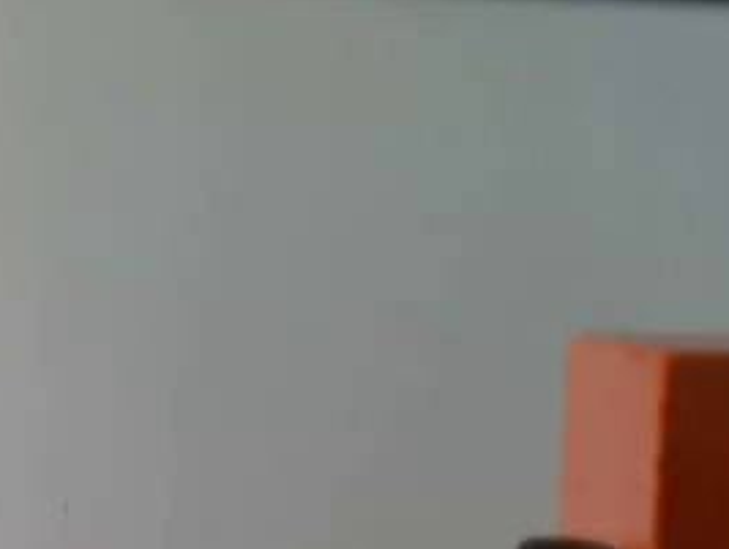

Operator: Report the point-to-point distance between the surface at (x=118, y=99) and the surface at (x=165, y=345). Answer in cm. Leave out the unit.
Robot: 7.7
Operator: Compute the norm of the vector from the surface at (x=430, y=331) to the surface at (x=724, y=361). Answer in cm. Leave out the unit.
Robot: 32.2
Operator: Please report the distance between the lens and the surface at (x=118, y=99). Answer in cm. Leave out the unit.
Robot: 46.7
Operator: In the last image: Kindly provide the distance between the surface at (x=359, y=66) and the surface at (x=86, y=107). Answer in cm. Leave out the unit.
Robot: 7.8
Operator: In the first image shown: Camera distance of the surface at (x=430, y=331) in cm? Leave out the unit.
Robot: 43.0
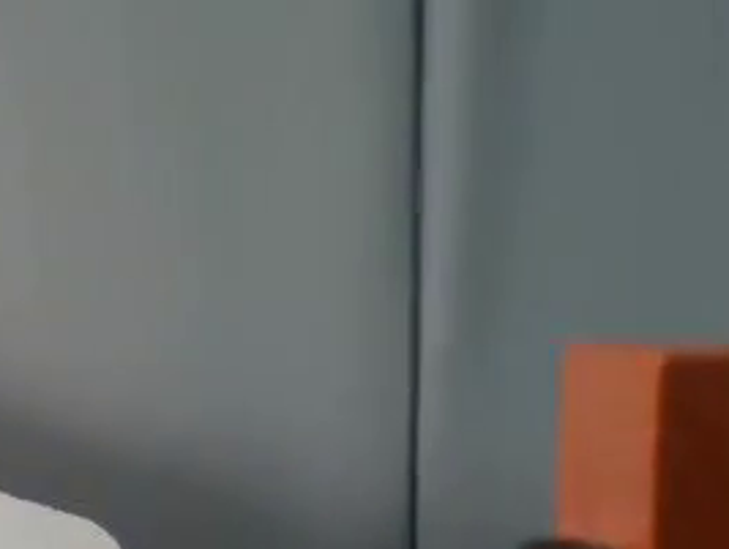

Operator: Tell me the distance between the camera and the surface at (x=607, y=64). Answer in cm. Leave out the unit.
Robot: 59.8
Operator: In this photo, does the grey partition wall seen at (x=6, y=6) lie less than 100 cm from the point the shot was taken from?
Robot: Yes
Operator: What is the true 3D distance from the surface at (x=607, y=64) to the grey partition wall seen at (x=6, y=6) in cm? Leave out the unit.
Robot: 26.1
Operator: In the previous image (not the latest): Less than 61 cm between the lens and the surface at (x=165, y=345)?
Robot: Yes
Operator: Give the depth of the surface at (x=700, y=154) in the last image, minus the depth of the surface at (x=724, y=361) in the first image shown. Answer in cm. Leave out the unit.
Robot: 49.7
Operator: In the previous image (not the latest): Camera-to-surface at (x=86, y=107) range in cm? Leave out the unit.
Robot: 46.6
